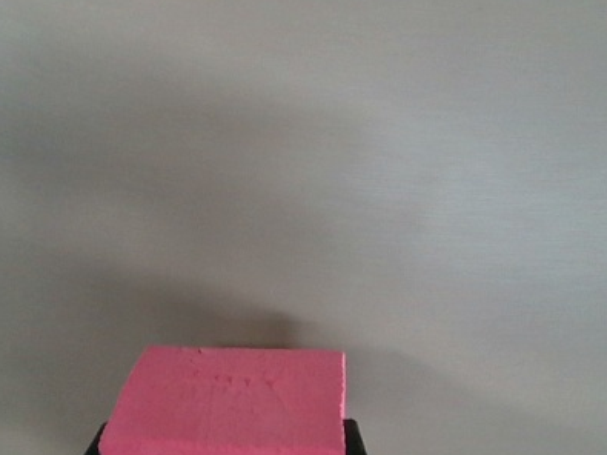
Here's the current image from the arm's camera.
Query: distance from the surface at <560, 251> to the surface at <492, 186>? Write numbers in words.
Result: Three centimetres.
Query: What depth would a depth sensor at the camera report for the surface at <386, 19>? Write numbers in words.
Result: Twenty centimetres.
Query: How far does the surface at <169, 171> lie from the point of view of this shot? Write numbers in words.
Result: Twenty-one centimetres.
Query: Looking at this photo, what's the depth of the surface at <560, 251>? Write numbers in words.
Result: Twenty-one centimetres.
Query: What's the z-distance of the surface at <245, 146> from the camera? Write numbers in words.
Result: Twenty-one centimetres.
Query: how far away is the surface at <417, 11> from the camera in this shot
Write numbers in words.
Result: Twenty centimetres.
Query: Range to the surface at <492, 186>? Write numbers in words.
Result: Twenty-one centimetres.
